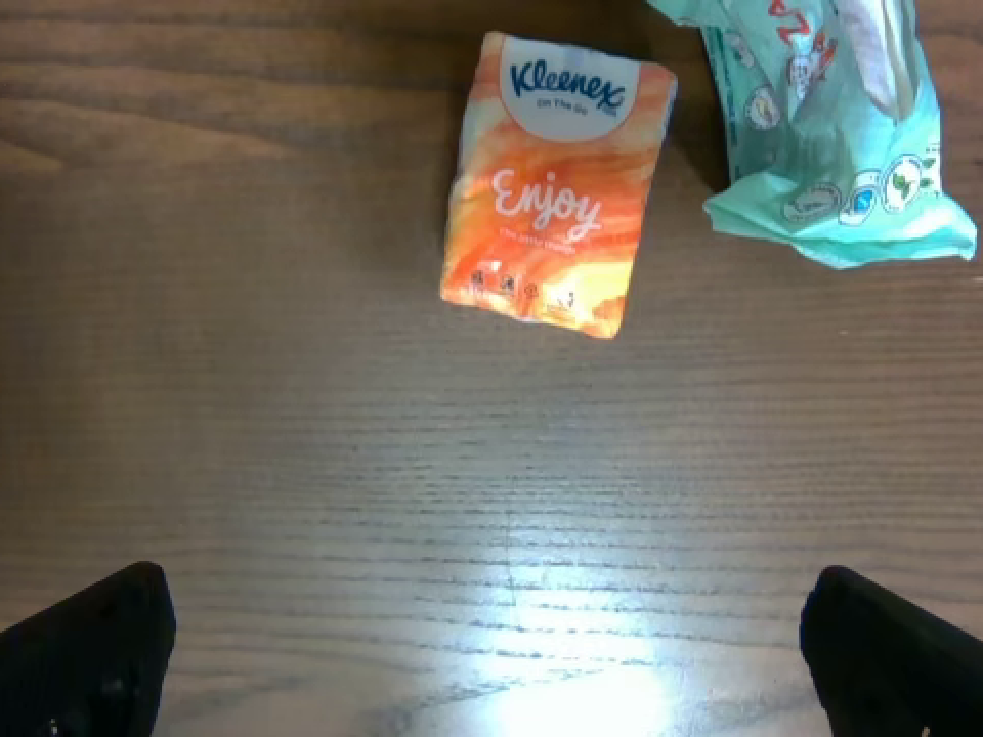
> I need the orange Kleenex tissue pack at the teal packet. Do I move it left or right in the picture?
Right
> moving the gripper 190 millimeters forward: do the fingertips end up short of the orange Kleenex tissue pack? Write 1 for yes and 0 for no.
0
> Should the gripper move down or up in the image if it needs to back off from the teal packet?
Down
